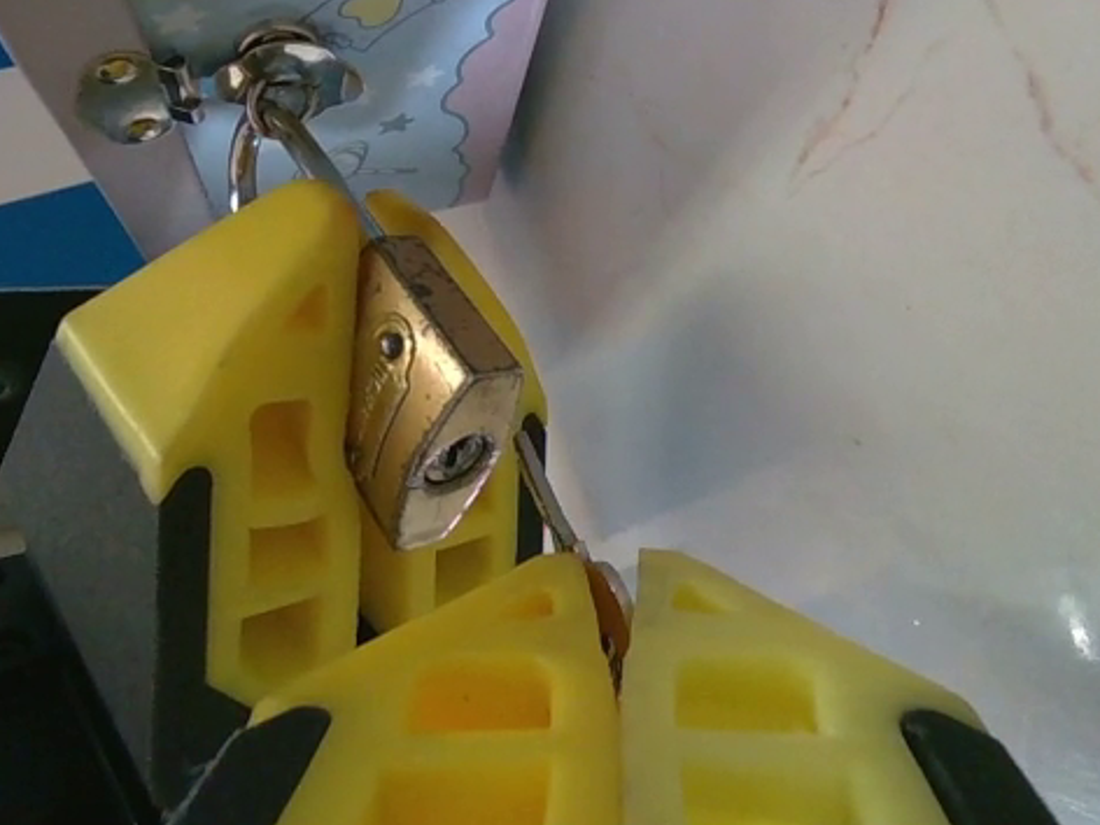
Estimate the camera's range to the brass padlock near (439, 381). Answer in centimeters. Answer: 10.1 cm
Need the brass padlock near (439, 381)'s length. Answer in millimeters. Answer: 33 mm
